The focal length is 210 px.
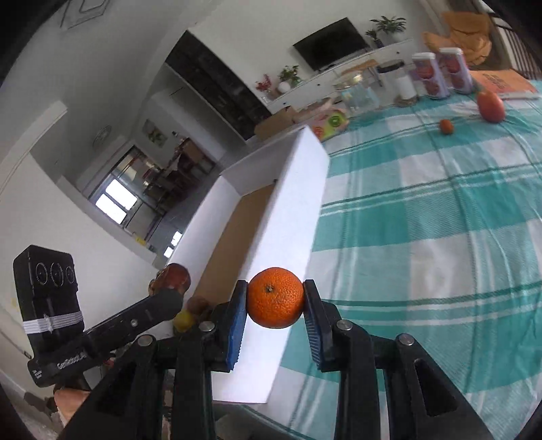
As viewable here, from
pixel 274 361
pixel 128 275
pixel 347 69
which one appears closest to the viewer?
pixel 274 361

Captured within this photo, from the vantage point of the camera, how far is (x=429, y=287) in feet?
0.56

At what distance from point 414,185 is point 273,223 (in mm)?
220

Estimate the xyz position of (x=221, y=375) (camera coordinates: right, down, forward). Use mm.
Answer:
(-54, 148, 173)

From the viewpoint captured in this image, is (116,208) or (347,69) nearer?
(347,69)

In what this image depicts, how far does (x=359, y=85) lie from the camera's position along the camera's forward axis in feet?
1.27

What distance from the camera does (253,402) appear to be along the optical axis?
0.630 feet

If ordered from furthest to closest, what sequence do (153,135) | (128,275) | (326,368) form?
(153,135) > (128,275) > (326,368)

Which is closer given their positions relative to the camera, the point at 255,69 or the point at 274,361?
the point at 274,361

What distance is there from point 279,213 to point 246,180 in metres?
0.32

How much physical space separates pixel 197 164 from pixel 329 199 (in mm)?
4360

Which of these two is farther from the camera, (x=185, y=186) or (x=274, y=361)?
(x=185, y=186)

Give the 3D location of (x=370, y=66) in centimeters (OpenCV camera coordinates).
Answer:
(105.0, -182.7, 155.8)

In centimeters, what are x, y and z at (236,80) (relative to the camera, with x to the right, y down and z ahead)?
(-57.2, -229.9, 249.2)

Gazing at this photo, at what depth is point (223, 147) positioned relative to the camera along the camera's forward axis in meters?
4.36

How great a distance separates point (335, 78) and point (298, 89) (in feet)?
1.79

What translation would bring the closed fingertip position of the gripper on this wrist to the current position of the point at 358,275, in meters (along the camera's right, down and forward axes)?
(0.104, 0.017, 0.115)

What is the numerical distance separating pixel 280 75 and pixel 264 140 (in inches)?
41.60

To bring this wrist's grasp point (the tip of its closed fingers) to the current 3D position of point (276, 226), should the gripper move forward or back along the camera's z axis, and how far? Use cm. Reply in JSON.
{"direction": "forward", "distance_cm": 14.0}

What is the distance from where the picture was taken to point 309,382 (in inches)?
7.60

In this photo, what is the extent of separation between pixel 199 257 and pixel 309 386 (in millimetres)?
397

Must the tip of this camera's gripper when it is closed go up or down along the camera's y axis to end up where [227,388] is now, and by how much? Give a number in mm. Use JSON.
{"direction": "down", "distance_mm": 129}

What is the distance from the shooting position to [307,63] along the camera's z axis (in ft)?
6.92

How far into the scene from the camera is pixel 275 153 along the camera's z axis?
1.535 ft

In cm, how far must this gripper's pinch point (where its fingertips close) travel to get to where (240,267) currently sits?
29.0

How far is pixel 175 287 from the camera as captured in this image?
0.14 m

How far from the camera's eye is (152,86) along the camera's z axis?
2809mm
